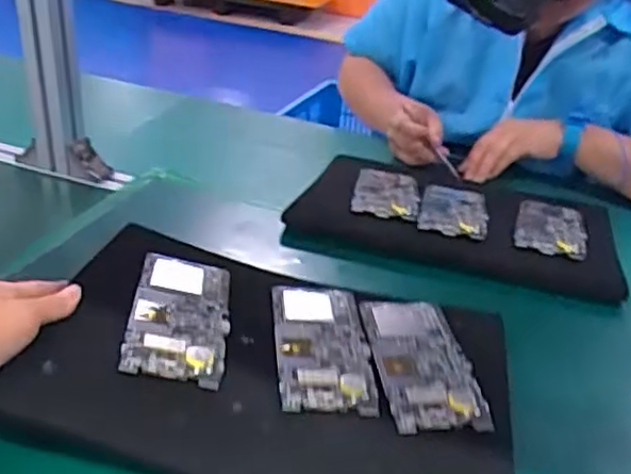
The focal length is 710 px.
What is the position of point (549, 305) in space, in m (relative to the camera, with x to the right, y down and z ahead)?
(0.214, 0.063, 0.644)

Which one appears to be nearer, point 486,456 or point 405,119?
point 486,456

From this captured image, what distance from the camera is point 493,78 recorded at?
99.7 centimetres

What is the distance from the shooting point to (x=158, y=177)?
0.804 metres

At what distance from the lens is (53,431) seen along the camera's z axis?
1.434 feet

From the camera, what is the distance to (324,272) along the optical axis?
0.676 metres

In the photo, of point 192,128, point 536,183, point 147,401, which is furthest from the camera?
point 192,128

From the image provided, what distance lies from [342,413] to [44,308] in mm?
223

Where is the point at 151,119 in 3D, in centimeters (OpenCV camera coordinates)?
(-24.5, -17.4, 107.5)

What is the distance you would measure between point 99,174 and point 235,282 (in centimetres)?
29.9

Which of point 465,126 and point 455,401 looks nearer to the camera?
point 455,401

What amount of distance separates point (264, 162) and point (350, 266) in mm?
469

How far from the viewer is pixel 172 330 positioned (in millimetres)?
523

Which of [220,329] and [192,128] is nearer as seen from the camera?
[220,329]

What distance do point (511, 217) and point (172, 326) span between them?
1.420 feet

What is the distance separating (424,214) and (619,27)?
0.395 metres

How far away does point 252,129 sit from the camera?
1076 mm

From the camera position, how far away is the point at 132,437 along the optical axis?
1.429 ft

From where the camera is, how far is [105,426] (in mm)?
437

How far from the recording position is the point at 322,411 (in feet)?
1.601

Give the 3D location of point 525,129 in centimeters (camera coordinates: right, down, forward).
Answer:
(26.5, -13.5, 90.6)

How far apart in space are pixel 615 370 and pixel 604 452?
9.5cm

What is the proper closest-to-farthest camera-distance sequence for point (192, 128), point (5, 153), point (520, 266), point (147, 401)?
1. point (147, 401)
2. point (520, 266)
3. point (5, 153)
4. point (192, 128)
